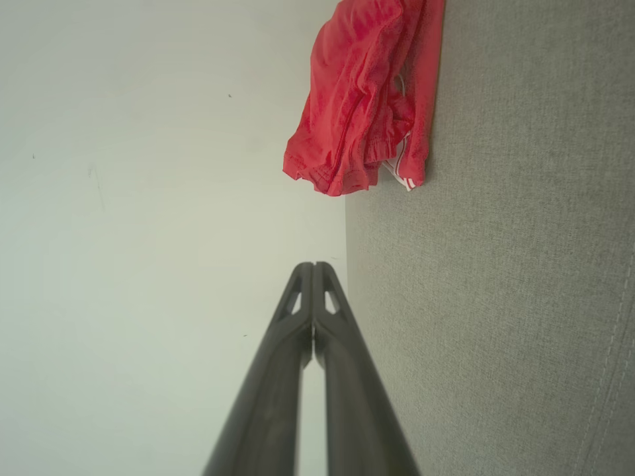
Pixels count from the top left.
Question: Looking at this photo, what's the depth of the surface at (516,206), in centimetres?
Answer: 17.2

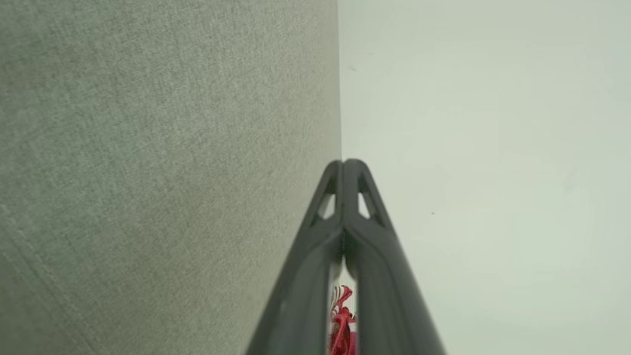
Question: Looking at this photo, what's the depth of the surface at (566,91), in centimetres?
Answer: 45.3

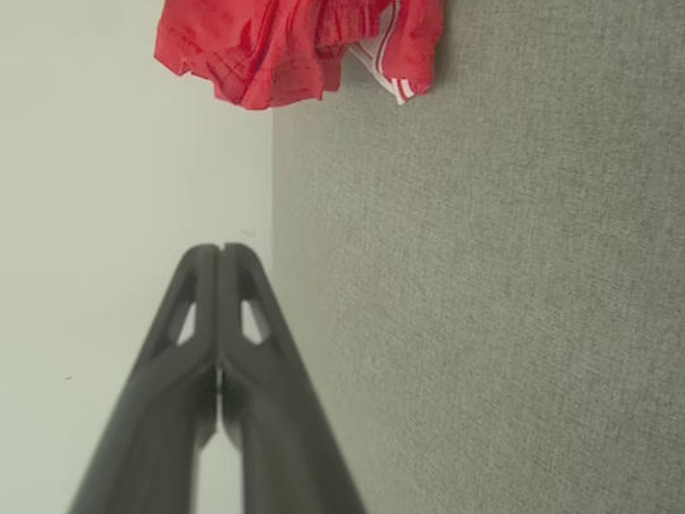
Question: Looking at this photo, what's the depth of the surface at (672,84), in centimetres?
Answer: 16.9

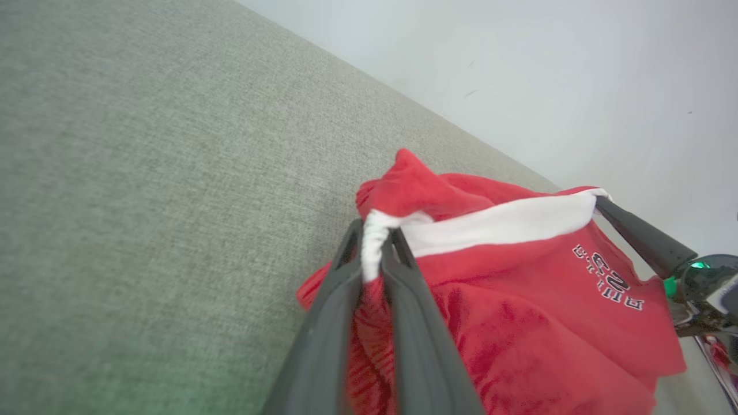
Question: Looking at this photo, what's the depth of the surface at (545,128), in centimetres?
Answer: 47.3

